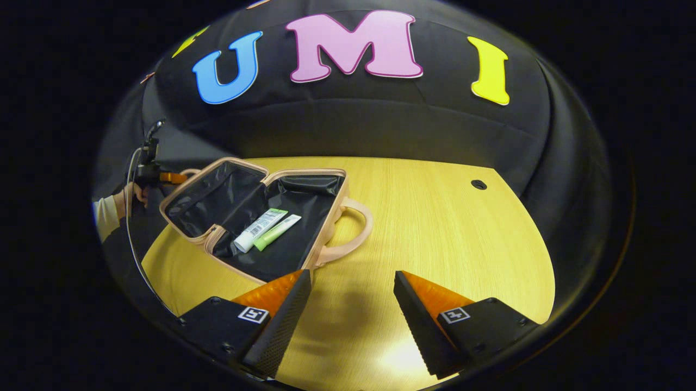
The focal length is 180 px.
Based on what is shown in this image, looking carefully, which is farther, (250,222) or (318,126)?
(318,126)

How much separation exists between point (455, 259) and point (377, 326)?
0.20 meters

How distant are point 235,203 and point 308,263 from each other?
254 millimetres

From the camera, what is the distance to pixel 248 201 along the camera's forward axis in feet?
1.16

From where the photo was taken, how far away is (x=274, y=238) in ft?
1.07

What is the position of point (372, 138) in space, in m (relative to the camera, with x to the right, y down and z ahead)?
(0.073, -0.225, 0.521)

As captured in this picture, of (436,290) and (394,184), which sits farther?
(394,184)

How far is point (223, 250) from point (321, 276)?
22.1cm

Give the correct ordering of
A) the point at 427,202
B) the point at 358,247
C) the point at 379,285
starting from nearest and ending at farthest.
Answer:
the point at 379,285
the point at 358,247
the point at 427,202

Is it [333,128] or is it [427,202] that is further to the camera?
[333,128]

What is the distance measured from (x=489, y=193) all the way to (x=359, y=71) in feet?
1.79

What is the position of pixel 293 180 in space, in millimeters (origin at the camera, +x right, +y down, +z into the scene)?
(-147, -60, 439)

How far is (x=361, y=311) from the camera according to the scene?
21.2cm

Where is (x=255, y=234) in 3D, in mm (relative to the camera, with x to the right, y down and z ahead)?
(-197, 81, 322)

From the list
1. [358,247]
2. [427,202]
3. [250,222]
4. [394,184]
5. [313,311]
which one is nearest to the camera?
[313,311]

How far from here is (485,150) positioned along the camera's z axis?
0.46m

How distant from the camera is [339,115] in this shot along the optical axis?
463 millimetres

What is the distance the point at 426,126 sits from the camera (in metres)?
0.45

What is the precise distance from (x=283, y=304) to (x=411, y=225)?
0.32 meters

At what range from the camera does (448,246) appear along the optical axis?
29.2cm

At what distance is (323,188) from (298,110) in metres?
0.30

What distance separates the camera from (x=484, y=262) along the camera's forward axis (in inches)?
9.65

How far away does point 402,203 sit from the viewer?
412 mm
